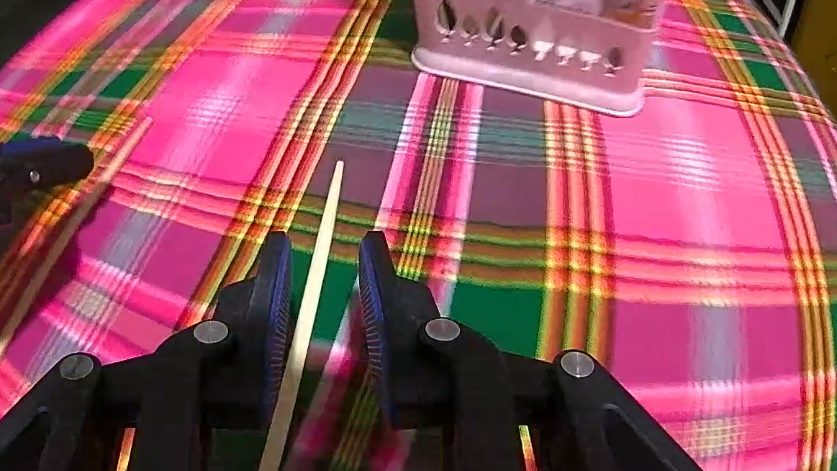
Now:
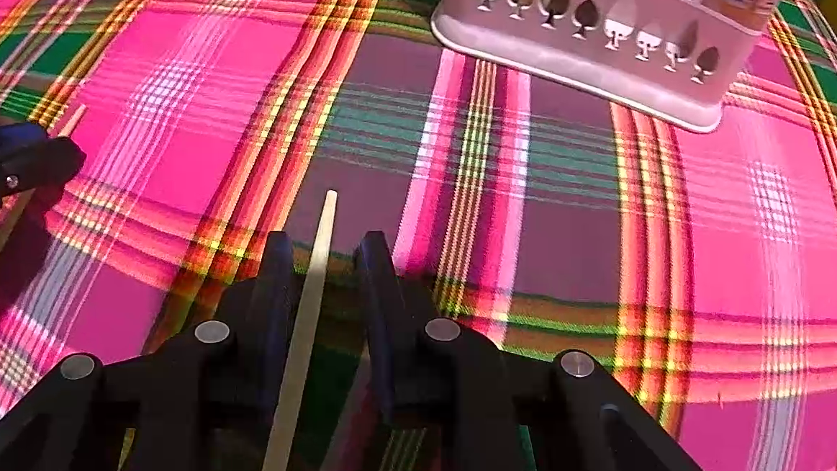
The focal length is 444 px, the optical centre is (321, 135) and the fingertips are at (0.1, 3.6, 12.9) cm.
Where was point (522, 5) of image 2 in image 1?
[472, 35]
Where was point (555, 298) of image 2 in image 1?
[498, 224]
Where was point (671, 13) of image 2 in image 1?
[578, 27]
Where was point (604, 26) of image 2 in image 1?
[532, 43]
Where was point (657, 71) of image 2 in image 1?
[576, 72]
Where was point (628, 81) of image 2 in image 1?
[556, 82]
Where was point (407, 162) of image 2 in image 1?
[392, 143]
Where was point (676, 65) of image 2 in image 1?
[590, 66]
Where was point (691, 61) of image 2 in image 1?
[600, 61]
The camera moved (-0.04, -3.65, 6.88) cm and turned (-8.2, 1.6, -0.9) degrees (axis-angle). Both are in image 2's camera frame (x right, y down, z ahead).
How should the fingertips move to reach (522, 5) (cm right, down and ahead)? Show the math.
Same point in image 1: (472, 35)
Lens distortion: too large to triangulate
Depth ~ 15.7 cm
Right of the camera ~ 7.9 cm
Down from the camera ~ -5.1 cm
Offset = (right, down, depth) - fingertips = (7.9, -5.1, 15.7) - (0.1, 3.6, 12.9) = (7.8, -8.7, 2.8) cm
Between the fingers? no
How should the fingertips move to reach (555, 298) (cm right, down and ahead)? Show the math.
Same point in image 1: (498, 224)
Lens distortion: too large to triangulate
Depth ~ 11.5 cm
Right of the camera ~ 7.1 cm
Down from the camera ~ 5.0 cm
Offset = (right, down, depth) - fingertips = (7.1, 5.0, 11.5) - (0.1, 3.6, 12.9) = (7.0, 1.4, -1.4) cm
Between the fingers? no
